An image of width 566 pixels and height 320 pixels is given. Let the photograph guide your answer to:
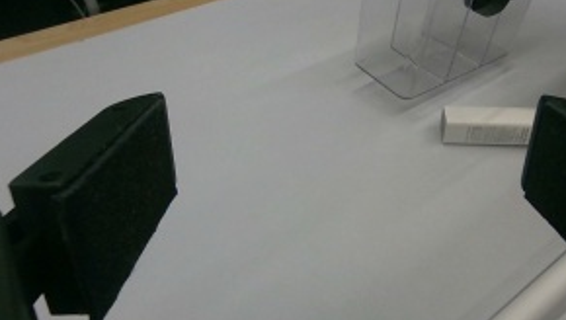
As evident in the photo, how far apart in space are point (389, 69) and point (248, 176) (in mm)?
126

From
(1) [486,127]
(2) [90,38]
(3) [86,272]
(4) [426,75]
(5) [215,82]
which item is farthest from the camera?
(2) [90,38]

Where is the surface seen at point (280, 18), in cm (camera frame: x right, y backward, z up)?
(-0.3, -43.9, 14.9)

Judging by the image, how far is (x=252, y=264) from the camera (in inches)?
8.91

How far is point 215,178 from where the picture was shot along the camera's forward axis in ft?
0.902

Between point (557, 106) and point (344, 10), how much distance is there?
0.389 metres

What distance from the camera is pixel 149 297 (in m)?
0.218

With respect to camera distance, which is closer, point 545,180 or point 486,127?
point 545,180

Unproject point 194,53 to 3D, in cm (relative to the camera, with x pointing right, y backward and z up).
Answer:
(-8.2, -39.6, 9.9)

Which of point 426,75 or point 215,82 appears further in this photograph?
point 215,82

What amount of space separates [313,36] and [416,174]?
201mm

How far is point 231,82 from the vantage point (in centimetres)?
35.5

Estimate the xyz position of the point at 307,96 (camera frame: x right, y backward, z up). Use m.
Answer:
(0.020, -0.333, 0.050)

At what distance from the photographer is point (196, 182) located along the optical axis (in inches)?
10.77

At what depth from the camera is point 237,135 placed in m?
0.305

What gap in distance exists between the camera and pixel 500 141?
0.268 meters

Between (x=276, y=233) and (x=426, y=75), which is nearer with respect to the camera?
(x=276, y=233)

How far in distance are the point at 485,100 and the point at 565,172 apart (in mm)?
254

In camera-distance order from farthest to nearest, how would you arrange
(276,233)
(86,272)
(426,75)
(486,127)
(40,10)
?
(40,10)
(426,75)
(486,127)
(276,233)
(86,272)

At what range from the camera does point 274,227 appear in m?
0.243

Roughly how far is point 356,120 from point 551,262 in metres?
0.153

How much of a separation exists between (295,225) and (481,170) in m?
0.123

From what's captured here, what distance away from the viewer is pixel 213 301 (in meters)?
0.213
